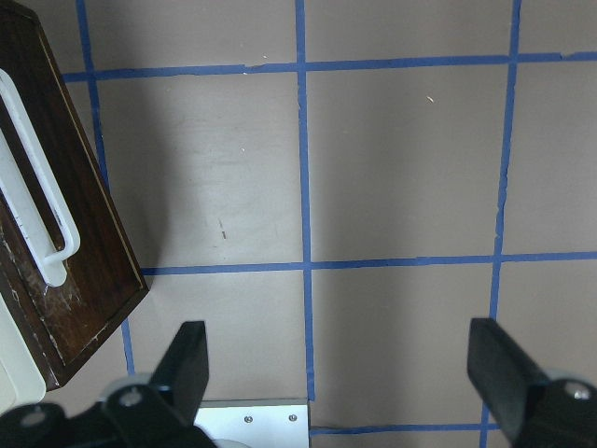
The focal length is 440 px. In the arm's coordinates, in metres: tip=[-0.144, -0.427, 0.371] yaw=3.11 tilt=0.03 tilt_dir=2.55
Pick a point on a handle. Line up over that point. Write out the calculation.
Handle: pixel (48, 259)
Where the gripper would land: (315, 187)
Gap right in the picture ~ -0.222 m
Gap up in the picture ~ -0.032 m
Picture right, in the arm's axes = (cos(yaw), sin(yaw)) = (cos(3.11), sin(3.11)) = (-1.000, 0.032)
Picture up, in the arm's axes = (-sin(yaw), cos(yaw)) = (-0.032, -1.000)
Move = gap right * picture right + gap up * picture up = -0.222 * (-1.000, 0.032) + (-0.032) * (-0.032, -1.000) = (0.223, 0.025) m
Goal = tip + move = (-0.144, -0.427) + (0.223, 0.025) = (0.079, -0.402) m
Distance to move = sqrt(0.223**2 + 0.025**2) = 0.224 m
Already lined up (within 0.02 m)? 0.224 >= 0.02, so no
